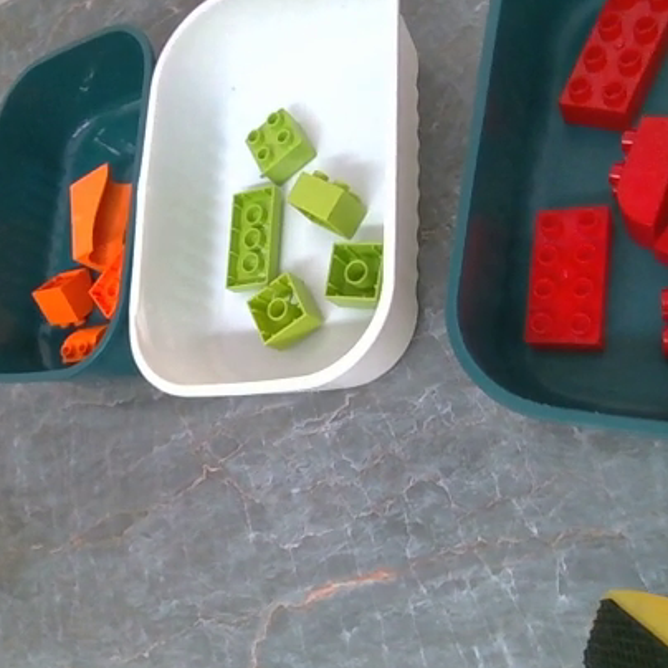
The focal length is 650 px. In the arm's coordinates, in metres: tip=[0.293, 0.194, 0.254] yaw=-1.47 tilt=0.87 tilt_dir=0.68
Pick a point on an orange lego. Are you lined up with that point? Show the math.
Orange lego: pixel (63, 298)
Spot straight below the gripper: (575, 562)
Offset right in the image ≈ -0.318 m
Offset up in the image ≈ 0.178 m
Image right, in the arm's axes = (cos(yaw), sin(yaw)) = (cos(-1.47), sin(-1.47)) = (0.101, -0.995)
Image up, in the arm's axes = (-sin(yaw), cos(yaw)) = (0.995, 0.101)
Move = offset right × image right + offset up × image up = -0.318 × (0.101, -0.995) + 0.178 × (0.995, 0.101) = (0.145, 0.334) m
New position = tip + move = (0.293, 0.194) + (0.145, 0.334) = (0.438, 0.528) m
Distance to move = √(0.145² + 0.334²) = 0.364 m
Lined up (within 0.02 m)? 0.364 ≥ 0.02, so no
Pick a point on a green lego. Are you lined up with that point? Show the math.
Green lego: pixel (280, 146)
Spot straight below the gripper: (575, 562)
Offset right in the image ≈ -0.138 m
Offset up in the image ≈ 0.243 m
Image right, in the arm's axes = (cos(yaw), sin(yaw)) = (cos(-1.47), sin(-1.47)) = (0.101, -0.995)
Image up, in the arm's axes = (-sin(yaw), cos(yaw)) = (0.995, 0.101)
Move = offset right × image right + offset up × image up = -0.138 × (0.101, -0.995) + 0.243 × (0.995, 0.101) = (0.228, 0.162) m
New position = tip + move = (0.293, 0.194) + (0.228, 0.162) = (0.521, 0.356) m
Distance to move = √(0.228² + 0.162²) = 0.280 m
Lined up (within 0.02 m)? 0.280 ≥ 0.02, so no
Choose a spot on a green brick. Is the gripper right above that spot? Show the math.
Green brick: pixel (283, 308)
Spot straight below the gripper: (575, 562)
Offset right in the image ≈ -0.141 m
Offset up in the image ≈ 0.141 m
Image right, in the arm's axes = (cos(yaw), sin(yaw)) = (cos(-1.47), sin(-1.47)) = (0.101, -0.995)
Image up, in the arm's axes = (-sin(yaw), cos(yaw)) = (0.995, 0.101)
Move = offset right × image right + offset up × image up = -0.141 × (0.101, -0.995) + 0.141 × (0.995, 0.101) = (0.126, 0.155) m
New position = tip + move = (0.293, 0.194) + (0.126, 0.155) = (0.419, 0.349) m
Distance to move = √(0.126² + 0.155²) = 0.200 m
Lined up (within 0.02 m)? 0.200 ≥ 0.02, so no
